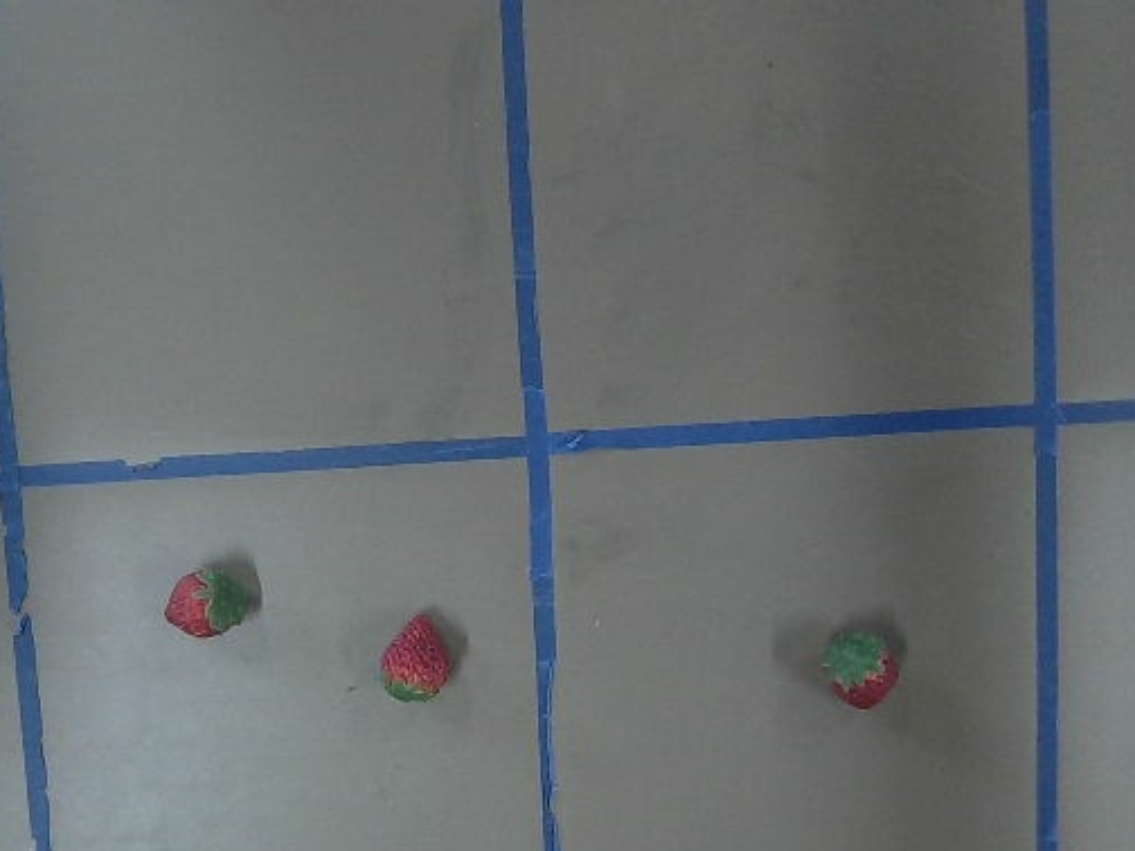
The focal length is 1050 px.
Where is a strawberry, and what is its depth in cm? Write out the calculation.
Position in the image: (417, 663)
Edge pixels: (391, 694), (441, 636)
Size in pixels = √((441 − 391)² + (694 − 636)²) = 77 px
Physical size ≈ 3.5 cm
Distance = focal length × physical size / size in pixels = 1050 × 3.5 / 77 = 47.7 cm
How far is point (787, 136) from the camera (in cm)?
47.1
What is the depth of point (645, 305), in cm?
47.8
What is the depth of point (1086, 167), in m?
0.474
